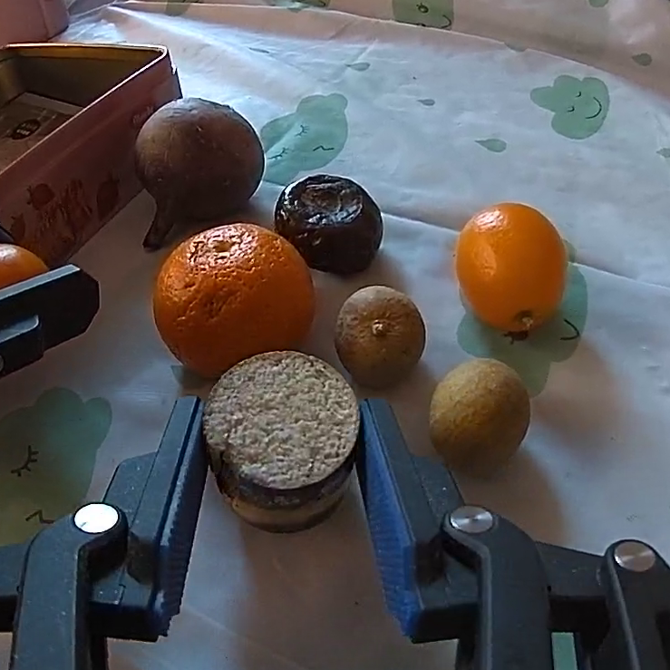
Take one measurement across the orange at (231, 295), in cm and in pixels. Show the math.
True size ~ 4.5 cm
Opposite edges: (155, 324), (307, 268)
Size in the image = sqrt((307 - 155)**2 + (324 - 268)**2) = 162 px
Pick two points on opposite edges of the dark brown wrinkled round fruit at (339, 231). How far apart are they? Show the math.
True size ~ 3.7 cm
Opposite edges: (293, 183), (370, 262)
Size in the image = sqrt((370 - 293)**2 + (262 - 183)**2) = 110 px
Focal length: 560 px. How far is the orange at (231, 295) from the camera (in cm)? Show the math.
Distance = focal length * true size / size in the image = 560 * 4.5 / 162 = 15.6 cm
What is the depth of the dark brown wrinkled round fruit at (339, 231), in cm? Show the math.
Distance = focal length * true size / size in the image = 560 * 3.7 / 110 = 18.8 cm
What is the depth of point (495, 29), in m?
0.316
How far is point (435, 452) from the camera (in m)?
0.136
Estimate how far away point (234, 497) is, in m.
0.110
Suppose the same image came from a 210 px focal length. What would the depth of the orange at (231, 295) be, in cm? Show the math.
Distance = focal length * true size / size in the image = 210 * 4.5 / 162 = 5.8 cm
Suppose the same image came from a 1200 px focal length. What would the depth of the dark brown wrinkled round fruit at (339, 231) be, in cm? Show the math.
Distance = focal length * true size / size in the image = 1200 * 3.7 / 110 = 40.4 cm
